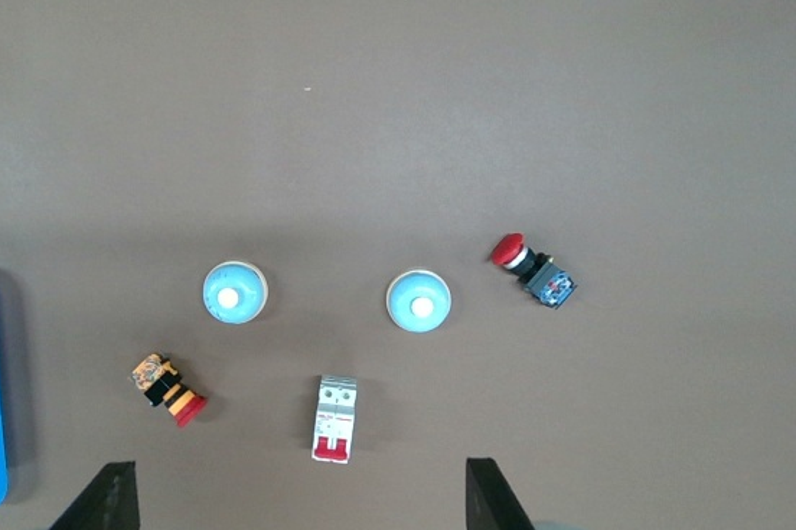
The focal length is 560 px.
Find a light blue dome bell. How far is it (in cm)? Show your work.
Pixel: (234, 285)
Endpoints: (204, 292), (267, 292)
Apparent size = 267 - 204 = 63 px
True size ≈ 6.1 cm
Distance from the camera = focal length · true size / apparent size = 560 · 6.1 / 63 = 54.2 cm
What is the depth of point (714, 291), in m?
0.557
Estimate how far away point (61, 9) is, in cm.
54.4
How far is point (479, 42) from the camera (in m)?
0.534
